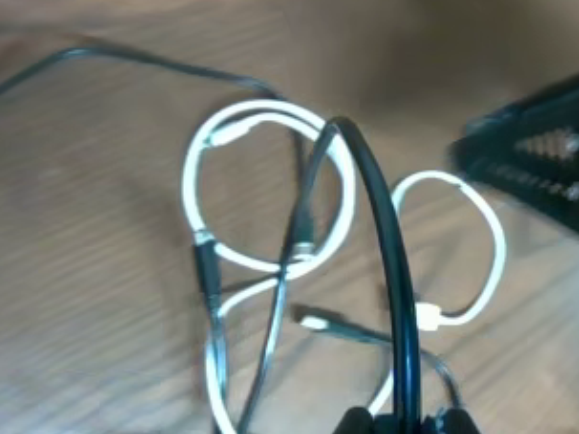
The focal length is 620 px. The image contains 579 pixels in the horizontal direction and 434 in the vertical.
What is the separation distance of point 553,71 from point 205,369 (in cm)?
32.5

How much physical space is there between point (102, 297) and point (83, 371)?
0.033 metres

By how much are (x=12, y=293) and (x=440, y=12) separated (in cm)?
29.9

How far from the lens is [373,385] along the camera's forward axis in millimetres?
341

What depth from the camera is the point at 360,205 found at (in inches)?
14.08

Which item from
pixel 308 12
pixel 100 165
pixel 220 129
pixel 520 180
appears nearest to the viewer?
pixel 520 180

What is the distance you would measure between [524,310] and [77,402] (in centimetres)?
26.4

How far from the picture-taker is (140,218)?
31.3cm

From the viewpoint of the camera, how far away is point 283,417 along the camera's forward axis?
319 millimetres

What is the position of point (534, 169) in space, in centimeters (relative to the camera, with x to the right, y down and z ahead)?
(10.3, -2.0, 25.0)

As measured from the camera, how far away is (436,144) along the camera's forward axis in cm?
38.6

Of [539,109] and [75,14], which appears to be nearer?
[539,109]

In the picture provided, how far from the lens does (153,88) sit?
327 mm

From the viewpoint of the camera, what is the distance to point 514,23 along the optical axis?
0.432 meters

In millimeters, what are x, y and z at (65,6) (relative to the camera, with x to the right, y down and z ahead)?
(-103, -100, 320)

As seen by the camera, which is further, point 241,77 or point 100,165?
point 241,77

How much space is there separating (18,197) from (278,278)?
0.123m

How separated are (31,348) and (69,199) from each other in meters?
0.067

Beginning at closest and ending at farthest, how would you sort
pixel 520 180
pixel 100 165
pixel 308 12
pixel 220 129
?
1. pixel 520 180
2. pixel 100 165
3. pixel 220 129
4. pixel 308 12

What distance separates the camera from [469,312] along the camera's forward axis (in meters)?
0.372

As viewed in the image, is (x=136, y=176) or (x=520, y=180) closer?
(x=520, y=180)

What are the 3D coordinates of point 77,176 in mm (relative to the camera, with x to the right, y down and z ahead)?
(-94, -18, 307)

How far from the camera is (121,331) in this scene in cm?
30.1
